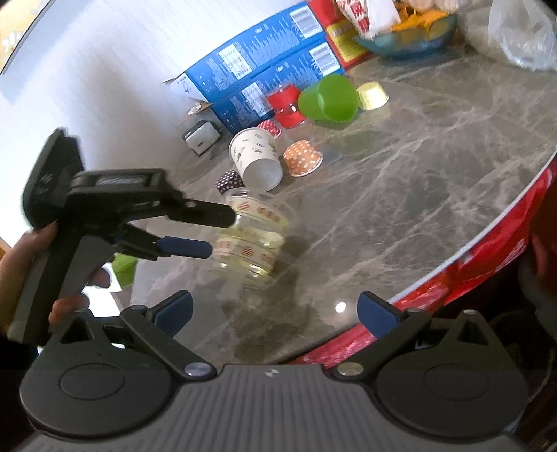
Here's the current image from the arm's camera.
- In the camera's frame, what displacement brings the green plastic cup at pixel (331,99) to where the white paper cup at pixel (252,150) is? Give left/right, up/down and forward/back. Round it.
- 0.11 metres left; 0.08 metres down; 0.01 metres back
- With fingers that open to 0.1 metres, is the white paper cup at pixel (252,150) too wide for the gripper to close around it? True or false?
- false
